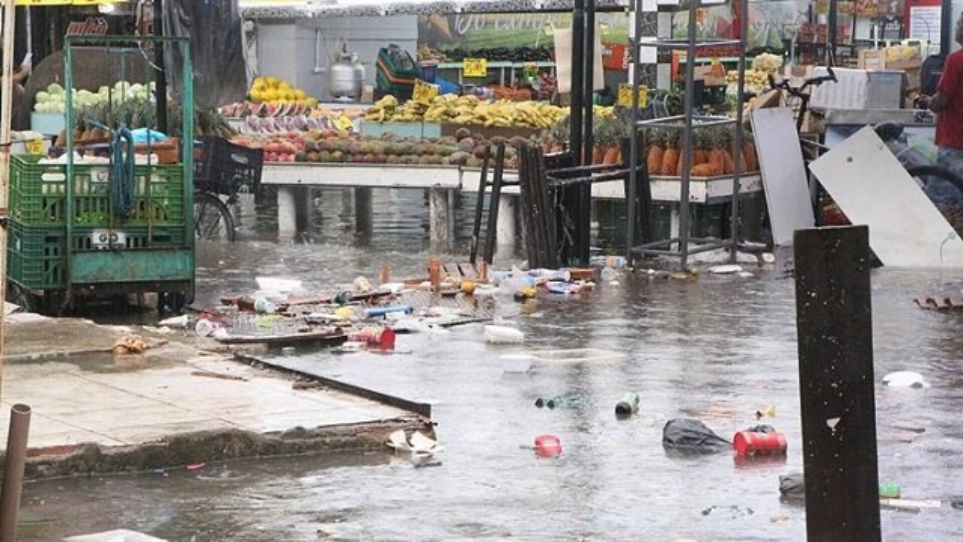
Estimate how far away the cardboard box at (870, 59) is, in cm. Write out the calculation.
Edge pixels: (857, 59), (885, 59)
Real span: about 33.9 cm
Span in the image = 885 - 857 = 28 px
Focal length: about 1850 px
Distance = focal length * real span / span in the image = 1850 * 33.9 / 28 = 2239.8 cm
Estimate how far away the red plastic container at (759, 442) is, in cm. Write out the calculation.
Edge pixels: (732, 443), (787, 443)
Real span: about 26.2 cm
Span in the image = 787 - 732 = 55 px
Distance = focal length * real span / span in the image = 1850 * 26.2 / 55 = 881.3 cm
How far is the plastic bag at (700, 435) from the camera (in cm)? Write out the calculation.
Edge pixels: (661, 434), (731, 442)
Real span: about 33.8 cm
Span in the image = sqrt((731 - 661)^2 + (442 - 434)^2) = 70 px
Distance = focal length * real span / span in the image = 1850 * 33.8 / 70 = 893.3 cm
